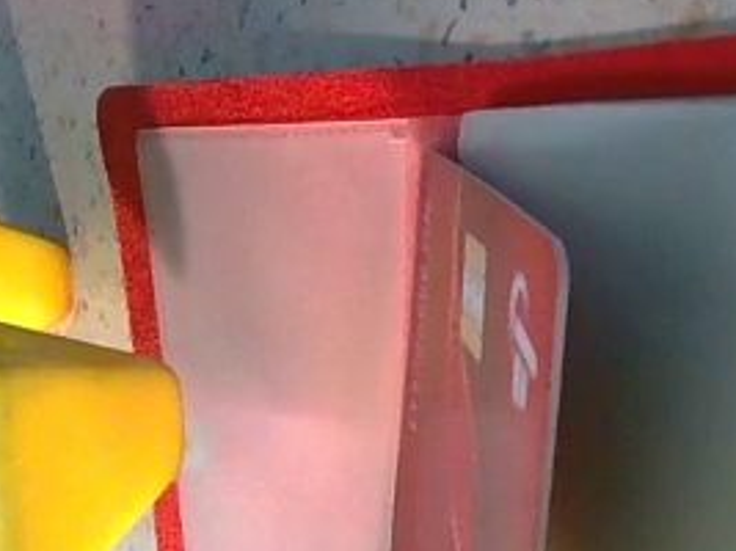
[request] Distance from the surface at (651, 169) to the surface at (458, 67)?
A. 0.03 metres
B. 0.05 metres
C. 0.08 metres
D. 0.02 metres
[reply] A.
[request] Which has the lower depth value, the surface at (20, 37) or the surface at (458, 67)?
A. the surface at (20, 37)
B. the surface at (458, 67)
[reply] B.
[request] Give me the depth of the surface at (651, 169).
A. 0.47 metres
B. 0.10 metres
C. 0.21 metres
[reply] B.
